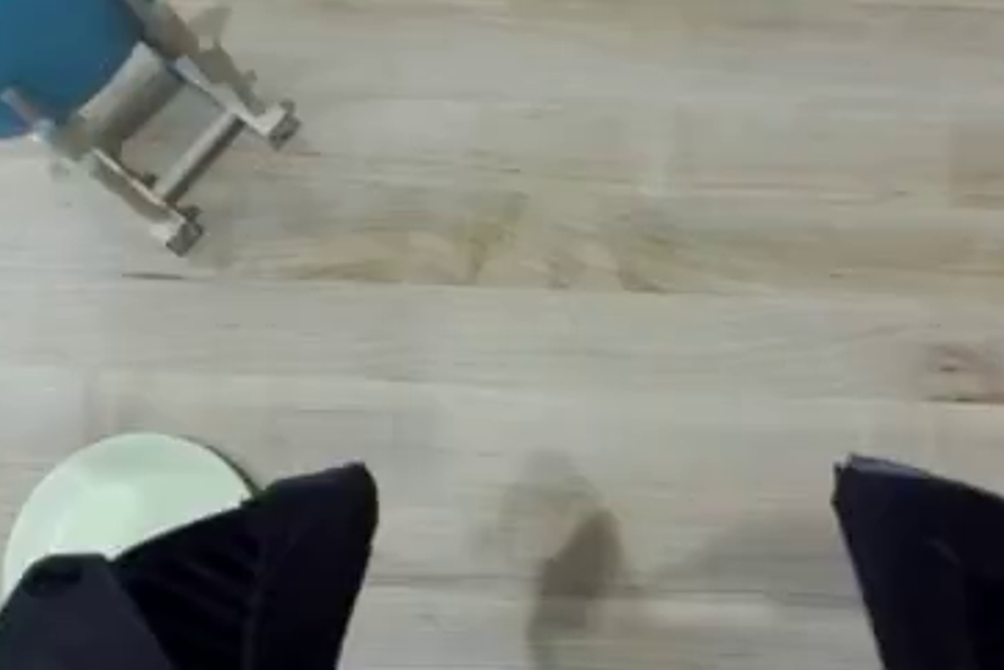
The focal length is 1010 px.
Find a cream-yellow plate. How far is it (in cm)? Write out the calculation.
Position in the image: (117, 513)
Opposite edges: (10, 538), (217, 453)
Apparent size = sqrt((217 - 10)^2 + (538 - 453)^2) = 224 px
Physical size: about 9.8 cm
Depth = focal length * physical size / apparent size = 1010 * 9.8 / 224 = 44.2 cm
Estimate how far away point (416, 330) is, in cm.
45.7
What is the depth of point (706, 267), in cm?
45.8
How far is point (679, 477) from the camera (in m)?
0.44
